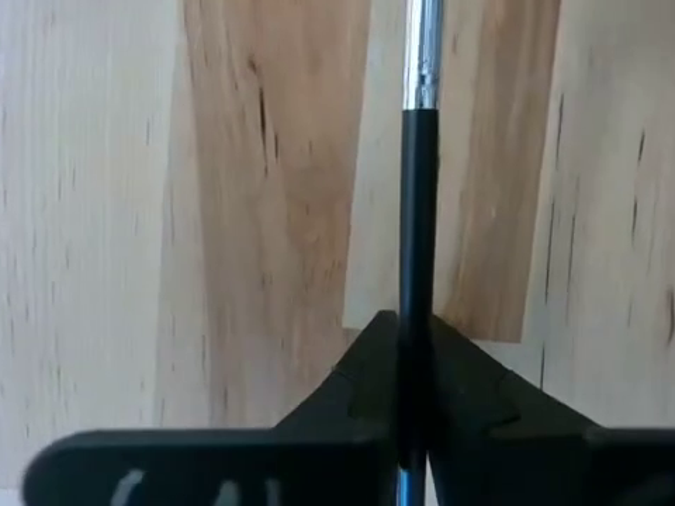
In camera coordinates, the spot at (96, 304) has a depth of 11 centimeters.
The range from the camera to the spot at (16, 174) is 11 centimeters.
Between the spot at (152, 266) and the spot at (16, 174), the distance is 4 centimeters.
